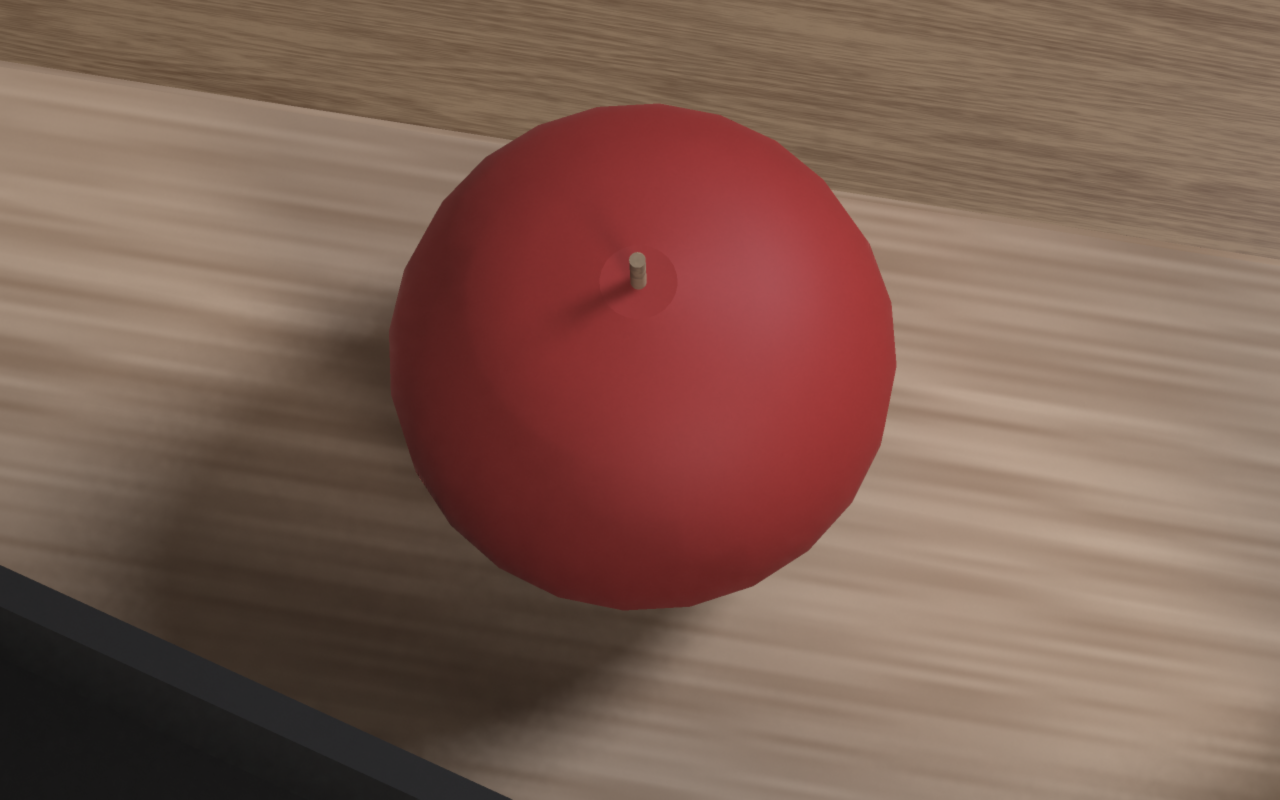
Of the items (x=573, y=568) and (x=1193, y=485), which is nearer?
(x=573, y=568)

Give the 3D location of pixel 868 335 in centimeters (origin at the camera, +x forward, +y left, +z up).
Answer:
(48.8, -3.7, 1.0)

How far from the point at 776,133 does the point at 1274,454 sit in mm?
720

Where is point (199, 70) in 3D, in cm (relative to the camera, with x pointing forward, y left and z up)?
(126.3, 18.3, 13.7)

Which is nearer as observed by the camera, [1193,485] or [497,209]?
[497,209]

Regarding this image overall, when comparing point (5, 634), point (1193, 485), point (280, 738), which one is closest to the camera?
point (280, 738)

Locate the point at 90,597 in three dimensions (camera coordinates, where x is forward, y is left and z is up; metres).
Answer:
(0.539, 0.097, -0.035)

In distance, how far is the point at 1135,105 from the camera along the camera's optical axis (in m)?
1.25

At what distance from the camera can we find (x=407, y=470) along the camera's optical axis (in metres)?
0.55

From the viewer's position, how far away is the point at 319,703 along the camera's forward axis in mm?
533

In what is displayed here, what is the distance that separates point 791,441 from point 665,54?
0.80m

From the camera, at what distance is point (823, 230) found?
487 millimetres

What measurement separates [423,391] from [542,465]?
0.03 m

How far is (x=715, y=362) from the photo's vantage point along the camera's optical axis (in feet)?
1.54

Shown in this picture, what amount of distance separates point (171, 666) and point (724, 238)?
108 millimetres

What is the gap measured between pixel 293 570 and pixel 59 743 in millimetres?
50

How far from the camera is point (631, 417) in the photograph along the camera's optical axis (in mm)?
470

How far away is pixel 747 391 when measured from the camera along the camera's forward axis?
18.60 inches

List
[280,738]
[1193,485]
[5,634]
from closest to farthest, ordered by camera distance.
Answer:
[280,738] → [5,634] → [1193,485]

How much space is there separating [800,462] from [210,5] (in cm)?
83.6

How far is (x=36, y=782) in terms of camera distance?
0.53 meters

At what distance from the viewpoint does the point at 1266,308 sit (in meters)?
0.55
